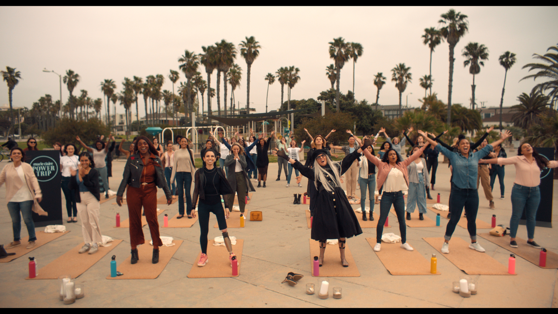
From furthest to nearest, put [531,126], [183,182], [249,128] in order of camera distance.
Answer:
[249,128] → [531,126] → [183,182]

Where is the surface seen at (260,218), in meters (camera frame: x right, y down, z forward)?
(-0.46, 1.53, 7.92)

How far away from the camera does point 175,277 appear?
4711 millimetres

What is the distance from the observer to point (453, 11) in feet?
109

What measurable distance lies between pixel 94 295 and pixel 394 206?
4.84m

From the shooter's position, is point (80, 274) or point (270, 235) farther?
point (270, 235)

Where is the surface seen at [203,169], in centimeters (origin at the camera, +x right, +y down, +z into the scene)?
(-123, 20, 517)

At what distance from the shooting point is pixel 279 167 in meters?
14.0

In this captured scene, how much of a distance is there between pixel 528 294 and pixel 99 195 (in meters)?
6.77

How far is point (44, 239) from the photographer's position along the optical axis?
646cm

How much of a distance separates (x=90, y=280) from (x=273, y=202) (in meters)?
6.00

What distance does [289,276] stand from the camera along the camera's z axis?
439 centimetres

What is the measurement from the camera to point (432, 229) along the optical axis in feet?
23.2

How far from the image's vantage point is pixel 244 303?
385 cm

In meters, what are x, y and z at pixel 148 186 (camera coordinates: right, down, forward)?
(-2.15, 0.48, 5.23)

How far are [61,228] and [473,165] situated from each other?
333 inches

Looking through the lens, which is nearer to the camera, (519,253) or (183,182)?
(519,253)

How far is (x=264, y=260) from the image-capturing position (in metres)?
5.34

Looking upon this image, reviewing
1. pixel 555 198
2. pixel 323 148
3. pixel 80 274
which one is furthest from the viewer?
pixel 555 198

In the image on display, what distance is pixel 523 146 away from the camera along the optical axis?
19.3 feet

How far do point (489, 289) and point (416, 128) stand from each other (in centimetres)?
1980

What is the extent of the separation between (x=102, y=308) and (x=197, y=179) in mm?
2098

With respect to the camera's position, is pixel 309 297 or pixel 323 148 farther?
pixel 323 148
